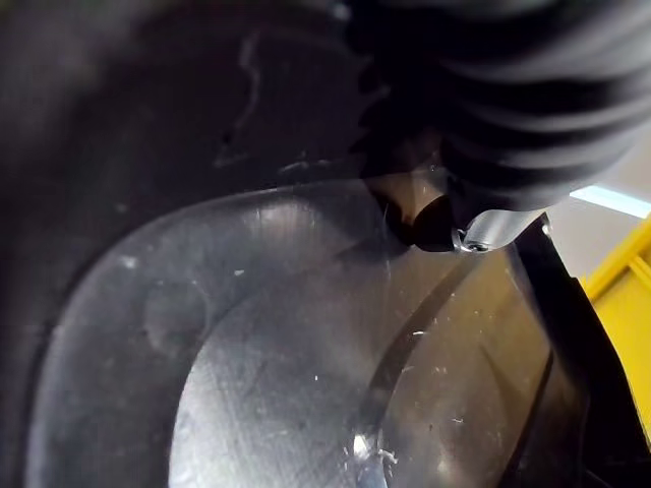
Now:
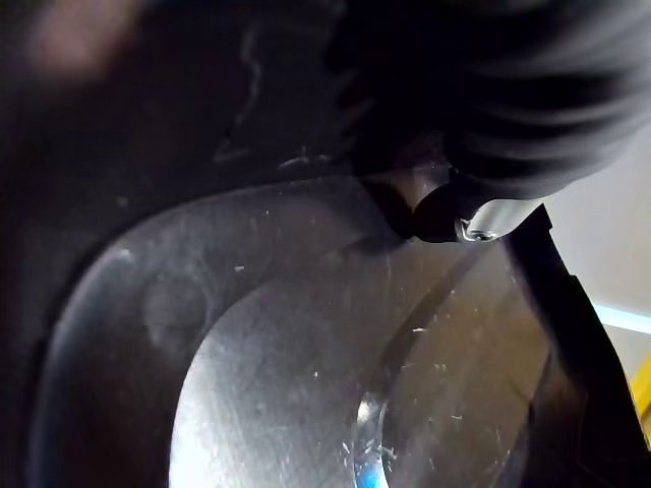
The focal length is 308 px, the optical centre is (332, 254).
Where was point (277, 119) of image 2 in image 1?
on the gripper
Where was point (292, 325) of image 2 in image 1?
moved
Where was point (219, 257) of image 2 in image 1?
moved
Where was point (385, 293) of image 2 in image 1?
moved
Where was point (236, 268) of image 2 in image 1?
moved
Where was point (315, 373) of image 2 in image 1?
moved
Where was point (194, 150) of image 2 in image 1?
on the gripper
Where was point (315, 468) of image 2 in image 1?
moved
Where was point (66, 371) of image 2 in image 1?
on the gripper
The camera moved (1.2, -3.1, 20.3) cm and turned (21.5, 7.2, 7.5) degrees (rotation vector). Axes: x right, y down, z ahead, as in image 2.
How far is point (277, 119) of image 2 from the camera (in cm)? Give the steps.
Same point in image 1: it moves with the camera, so can't triangulate
Estimated depth ≈ 7.1 cm
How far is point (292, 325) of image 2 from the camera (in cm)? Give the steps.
Same point in image 1: it moved, so can't triangulate
Estimated depth ≈ 8.2 cm
